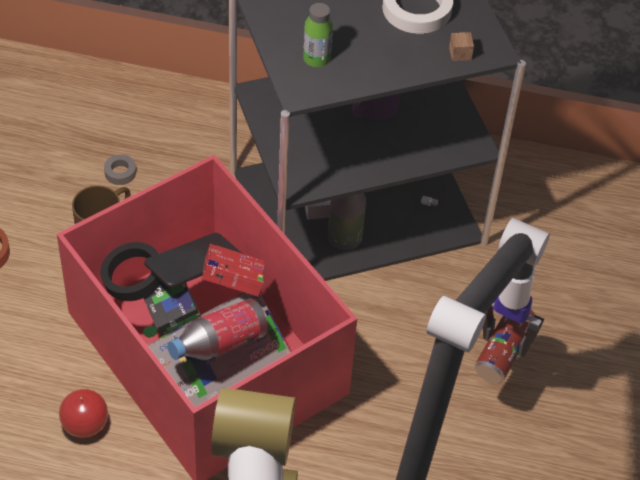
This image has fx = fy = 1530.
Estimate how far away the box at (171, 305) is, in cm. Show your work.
True span ≈ 7.6 cm
Endpoints: (160, 284), (181, 325)
Apparent span = sqrt((181 - 160)^2 + (325 - 284)^2) = 46 px
Distance = focal length * true span / apparent span = 1530 * 7.6 / 46 = 252.8 cm
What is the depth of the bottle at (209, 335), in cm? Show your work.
True span ≈ 16.4 cm
Endpoints: (169, 352), (264, 314)
Apparent span = sqrt((264 - 169)^2 + (352 - 314)^2) = 102 px
Distance = focal length * true span / apparent span = 1530 * 16.4 / 102 = 246.0 cm
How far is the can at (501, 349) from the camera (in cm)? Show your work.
True span ≈ 10.7 cm
Endpoints: (485, 380), (517, 322)
Apparent span = sqrt((517 - 485)^2 + (380 - 322)^2) = 66 px
Distance = focal length * true span / apparent span = 1530 * 10.7 / 66 = 248.0 cm
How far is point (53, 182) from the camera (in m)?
2.784
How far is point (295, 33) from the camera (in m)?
2.394
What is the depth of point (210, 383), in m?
2.428
